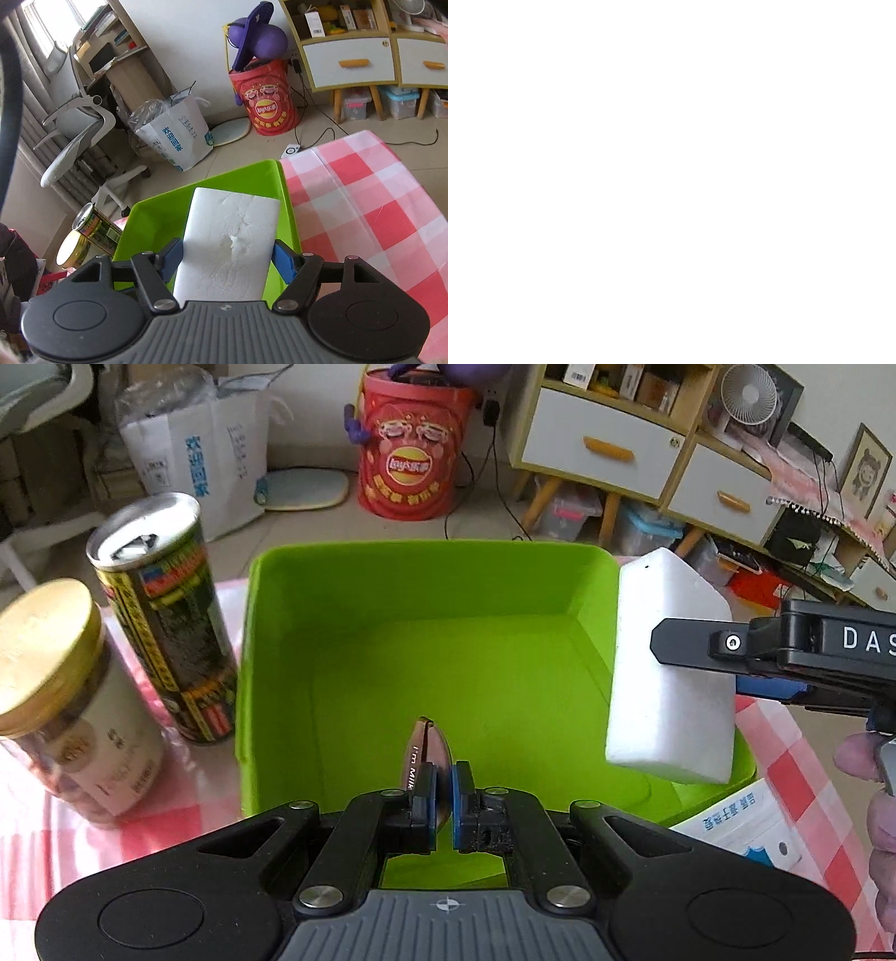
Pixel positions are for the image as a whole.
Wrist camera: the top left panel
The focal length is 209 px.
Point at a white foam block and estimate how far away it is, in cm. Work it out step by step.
Pixel: (232, 241)
Edges: (183, 244), (269, 261)
Size in the image = √((269 − 183)² + (261 − 244)²) = 88 px
True size ≈ 5.6 cm
Distance from the camera = focal length × true size ÷ size in the image = 209 × 5.6 ÷ 88 = 13.3 cm
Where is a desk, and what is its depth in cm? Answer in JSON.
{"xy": [364, 202], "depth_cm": 22.9}
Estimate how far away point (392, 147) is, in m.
0.601
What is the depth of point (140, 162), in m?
1.372
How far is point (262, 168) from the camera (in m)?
0.272
